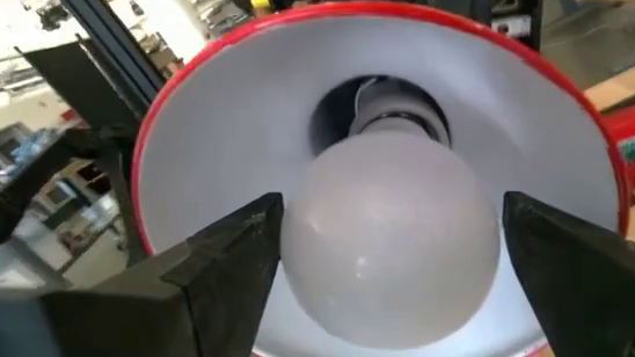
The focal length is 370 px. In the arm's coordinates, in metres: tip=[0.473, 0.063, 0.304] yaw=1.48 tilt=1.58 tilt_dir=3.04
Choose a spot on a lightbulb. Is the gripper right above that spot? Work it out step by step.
Lightbulb: pixel (389, 243)
Where the gripper would land: (397, 213)
Error right in the picture ≈ -0.001 m
Error up in the picture ≈ -0.022 m
Picture right, in the arm's axes = (cos(yaw), sin(yaw)) = (cos(1.48), sin(1.48)) = (0.091, 0.996)
Picture up, in the arm's axes = (-sin(yaw), cos(yaw)) = (-0.996, 0.091)
Move = error right × picture right + error up × picture up = -0.001 × (0.091, 0.996) + (-0.022) × (-0.996, 0.091) = (0.022, -0.003) m
Target = tip + move = (0.473, 0.063) + (0.022, -0.003) = (0.495, 0.060) m
Distance to move = √(0.022² + (-0.003)²) = 0.022 m
Lined up (within 0.02 m)? 0.022 ≥ 0.02, so no
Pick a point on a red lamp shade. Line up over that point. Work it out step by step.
Red lamp shade: pixel (223, 114)
Where the gripper would land: (397, 213)
Error right in the picture ≈ -0.030 m
Error up in the picture ≈ 0.005 m
Picture right, in the arm's axes = (cos(yaw), sin(yaw)) = (cos(1.48), sin(1.48)) = (0.091, 0.996)
Picture up, in the arm's axes = (-sin(yaw), cos(yaw)) = (-0.996, 0.091)
Move = error right × picture right + error up × picture up = -0.030 × (0.091, 0.996) + 0.005 × (-0.996, 0.091) = (-0.008, -0.029) m
Target = tip + move = (0.473, 0.063) + (-0.008, -0.029) = (0.465, 0.034) m
Distance to move = √((-0.008)² + (-0.029)²) = 0.030 m
Lined up before the move (within 0.02 m)? 0.030 ≥ 0.02, so no
